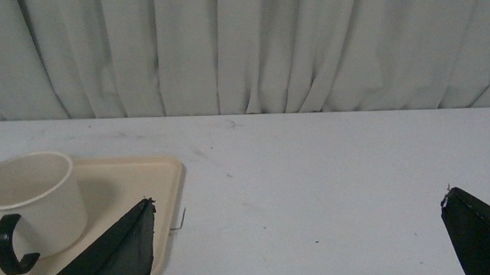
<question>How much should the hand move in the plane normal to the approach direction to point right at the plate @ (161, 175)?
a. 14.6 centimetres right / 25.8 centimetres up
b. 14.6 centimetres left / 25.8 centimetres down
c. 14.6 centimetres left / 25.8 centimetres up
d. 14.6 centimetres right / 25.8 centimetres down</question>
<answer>b</answer>
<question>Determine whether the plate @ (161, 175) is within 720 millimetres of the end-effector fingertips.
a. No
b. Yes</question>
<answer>b</answer>
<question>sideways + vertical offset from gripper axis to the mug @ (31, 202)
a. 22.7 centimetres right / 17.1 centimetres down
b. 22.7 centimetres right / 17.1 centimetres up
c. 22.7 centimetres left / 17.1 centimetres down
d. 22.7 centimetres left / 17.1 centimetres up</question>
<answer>c</answer>
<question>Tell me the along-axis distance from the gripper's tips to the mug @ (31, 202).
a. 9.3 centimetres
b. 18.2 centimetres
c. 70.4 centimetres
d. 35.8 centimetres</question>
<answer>b</answer>
